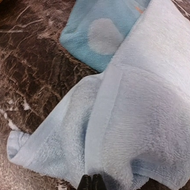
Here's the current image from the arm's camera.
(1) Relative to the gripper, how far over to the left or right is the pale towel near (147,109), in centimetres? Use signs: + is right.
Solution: 4.1
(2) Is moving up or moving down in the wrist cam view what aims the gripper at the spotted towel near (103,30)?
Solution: up
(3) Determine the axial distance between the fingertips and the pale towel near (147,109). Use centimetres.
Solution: 3.0
